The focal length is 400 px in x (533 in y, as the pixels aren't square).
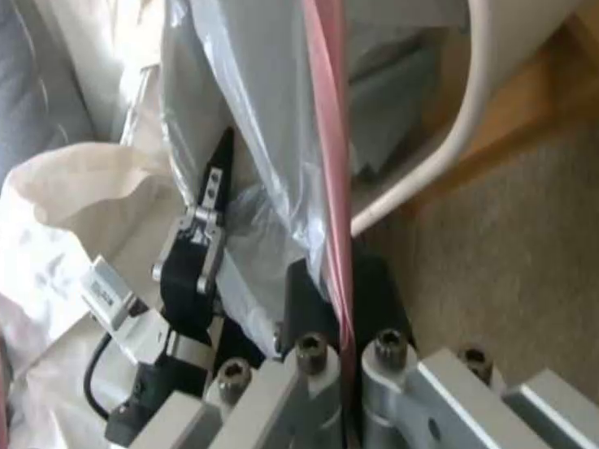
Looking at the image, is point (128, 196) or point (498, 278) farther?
point (498, 278)

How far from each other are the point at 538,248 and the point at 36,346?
641mm

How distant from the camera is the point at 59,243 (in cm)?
37.4

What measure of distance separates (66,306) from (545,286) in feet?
1.941

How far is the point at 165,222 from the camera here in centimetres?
47.8

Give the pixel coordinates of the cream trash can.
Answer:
[473, 70]

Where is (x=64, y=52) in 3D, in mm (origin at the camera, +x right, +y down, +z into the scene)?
(-395, -218, 653)

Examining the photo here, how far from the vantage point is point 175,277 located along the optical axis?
25.0cm

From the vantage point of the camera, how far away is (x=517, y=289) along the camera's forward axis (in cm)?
56.4

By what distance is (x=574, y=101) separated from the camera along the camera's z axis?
0.498 metres

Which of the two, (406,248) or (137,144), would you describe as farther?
(406,248)

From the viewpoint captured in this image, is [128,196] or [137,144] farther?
[137,144]

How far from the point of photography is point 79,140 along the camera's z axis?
0.629m

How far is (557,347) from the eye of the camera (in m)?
0.503

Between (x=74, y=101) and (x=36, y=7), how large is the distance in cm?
12.6

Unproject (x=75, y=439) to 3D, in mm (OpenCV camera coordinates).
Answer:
(-238, 171, 419)

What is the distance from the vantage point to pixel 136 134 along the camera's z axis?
0.573 m

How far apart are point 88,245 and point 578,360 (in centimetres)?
57.8
